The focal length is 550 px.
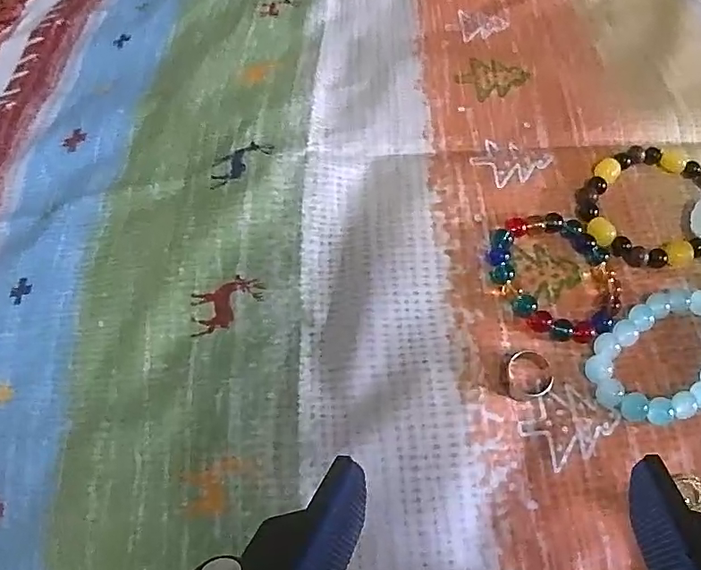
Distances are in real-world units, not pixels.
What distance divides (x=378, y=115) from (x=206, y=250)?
119mm

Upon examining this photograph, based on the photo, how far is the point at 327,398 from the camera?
217 mm

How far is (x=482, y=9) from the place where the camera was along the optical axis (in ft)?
1.14

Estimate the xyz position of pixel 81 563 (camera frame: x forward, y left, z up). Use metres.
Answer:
(0.194, 0.123, -0.111)

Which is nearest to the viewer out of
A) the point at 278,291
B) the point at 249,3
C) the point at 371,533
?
the point at 371,533

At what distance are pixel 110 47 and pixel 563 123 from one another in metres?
0.35

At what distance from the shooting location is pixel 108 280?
0.879 ft

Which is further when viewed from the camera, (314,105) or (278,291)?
(314,105)

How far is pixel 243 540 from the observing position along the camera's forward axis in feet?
0.62

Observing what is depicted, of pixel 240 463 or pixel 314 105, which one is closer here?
pixel 240 463

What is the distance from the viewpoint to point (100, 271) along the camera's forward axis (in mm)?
272

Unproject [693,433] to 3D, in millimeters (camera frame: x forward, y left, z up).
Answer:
(186, -137, -60)

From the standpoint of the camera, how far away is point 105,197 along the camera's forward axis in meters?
0.30

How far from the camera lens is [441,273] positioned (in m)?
0.24

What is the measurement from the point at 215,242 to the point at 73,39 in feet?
1.03

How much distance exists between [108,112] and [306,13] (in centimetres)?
15.4

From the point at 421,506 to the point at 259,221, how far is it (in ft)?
0.51

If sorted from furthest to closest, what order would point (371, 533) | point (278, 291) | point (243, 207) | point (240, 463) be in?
point (243, 207) → point (278, 291) → point (240, 463) → point (371, 533)

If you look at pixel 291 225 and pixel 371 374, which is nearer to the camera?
pixel 371 374

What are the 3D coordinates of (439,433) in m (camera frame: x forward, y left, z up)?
(0.203, -0.033, -0.057)

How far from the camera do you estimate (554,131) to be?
0.28 m

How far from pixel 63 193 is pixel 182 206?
0.320 ft

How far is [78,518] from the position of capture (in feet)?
0.67
